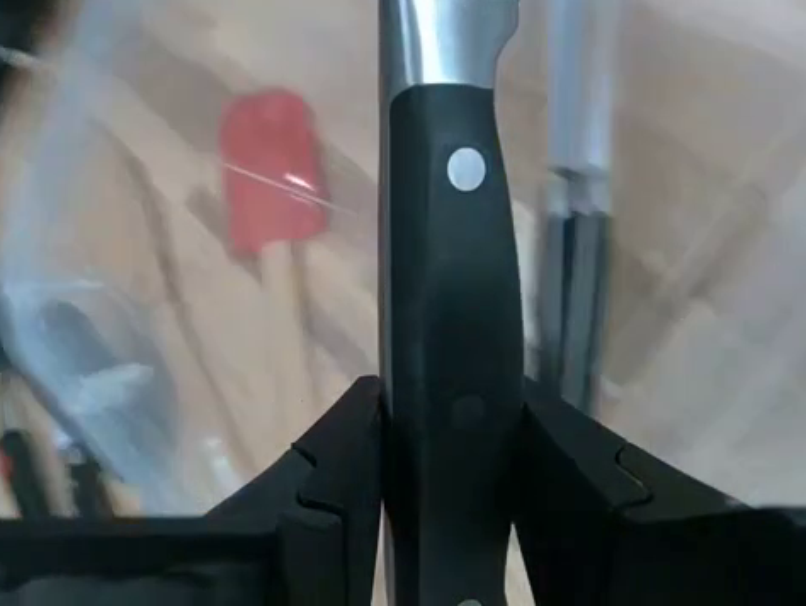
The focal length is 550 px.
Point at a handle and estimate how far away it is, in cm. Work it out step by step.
Pixel: (449, 273)
Edges: (383, 345), (522, 345)
Apparent size = 522 − 383 = 139 px
Actual size ≈ 2.1 cm
Depth = focal length × actual size ÷ apparent size = 550 × 2.1 ÷ 139 = 8.3 cm
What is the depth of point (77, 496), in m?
0.373
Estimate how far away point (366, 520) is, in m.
0.073
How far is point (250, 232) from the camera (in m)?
0.312
